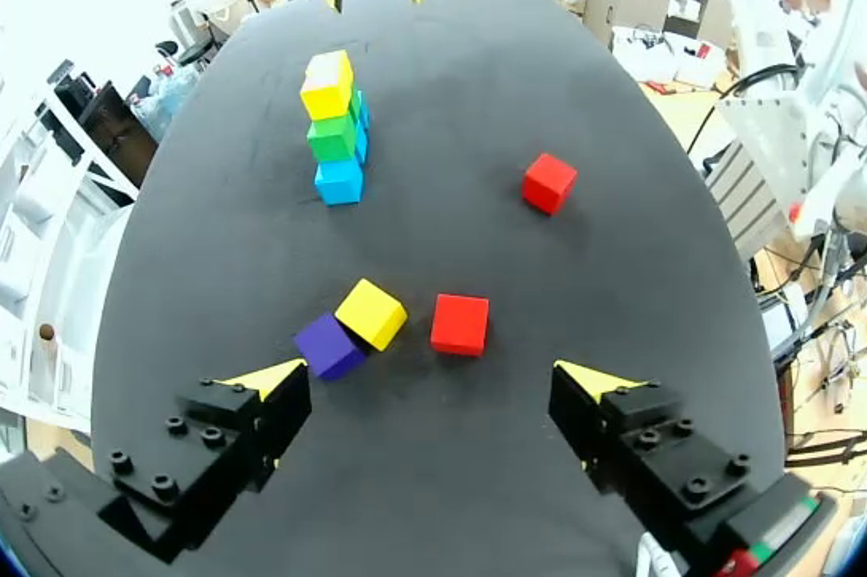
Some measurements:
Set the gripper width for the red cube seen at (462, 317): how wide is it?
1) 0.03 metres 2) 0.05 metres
1

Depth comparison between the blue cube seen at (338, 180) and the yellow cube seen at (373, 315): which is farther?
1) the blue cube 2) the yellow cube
1

